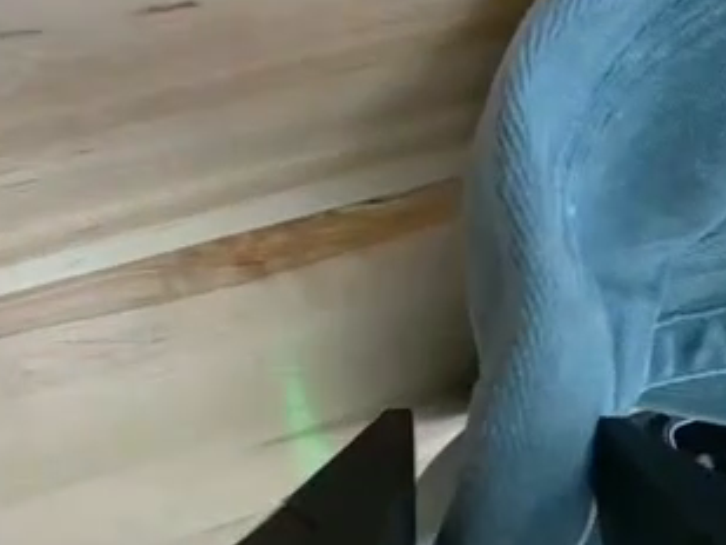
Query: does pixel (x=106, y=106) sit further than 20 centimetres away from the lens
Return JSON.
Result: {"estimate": false}
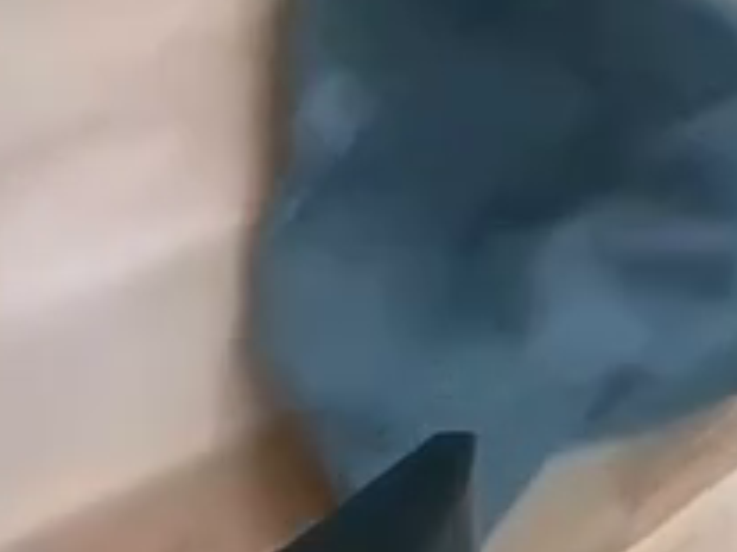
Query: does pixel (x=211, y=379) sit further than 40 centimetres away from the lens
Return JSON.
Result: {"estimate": false}
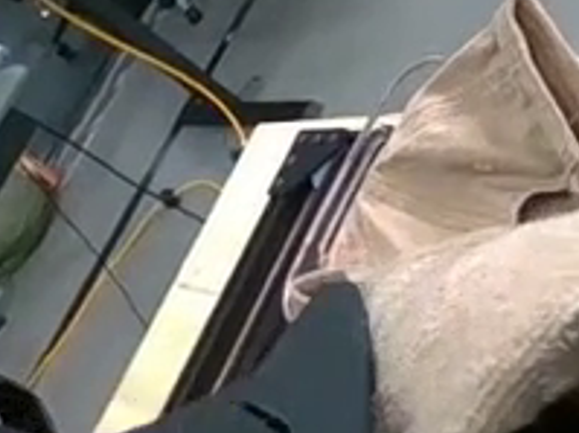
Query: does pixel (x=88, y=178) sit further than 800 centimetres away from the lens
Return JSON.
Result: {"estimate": false}
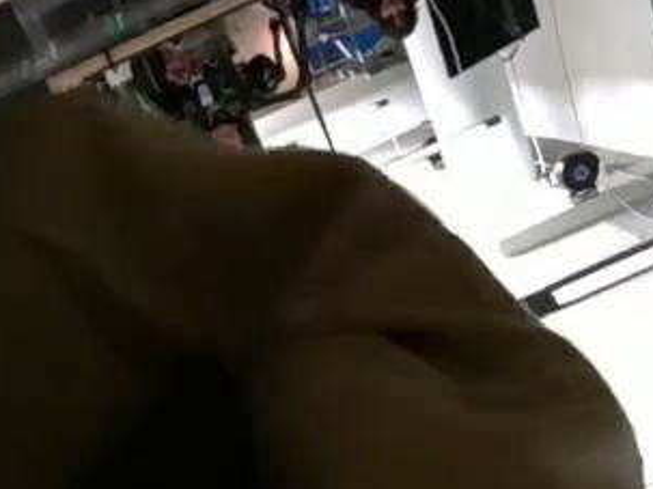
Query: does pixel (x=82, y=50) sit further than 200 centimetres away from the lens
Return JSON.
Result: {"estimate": true}
